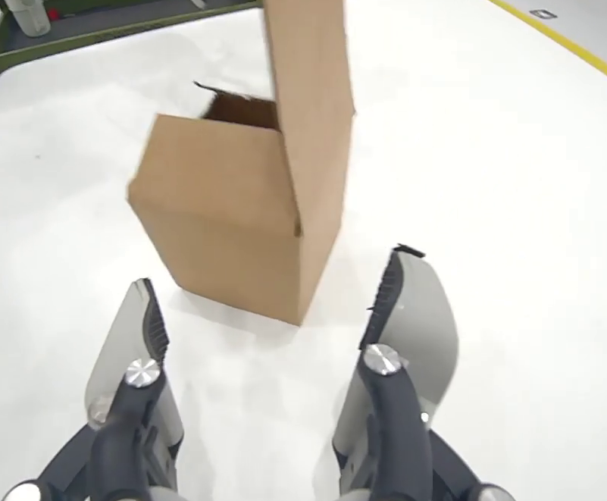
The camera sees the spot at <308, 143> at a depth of 135 millimetres.
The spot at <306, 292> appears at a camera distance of 188 millimetres.
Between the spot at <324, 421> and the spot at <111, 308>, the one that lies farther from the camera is the spot at <111, 308>.
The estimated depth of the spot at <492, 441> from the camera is 171 millimetres.
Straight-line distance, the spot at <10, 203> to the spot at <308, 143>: 269 millimetres.
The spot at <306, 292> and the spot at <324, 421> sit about 65 millimetres from each other.
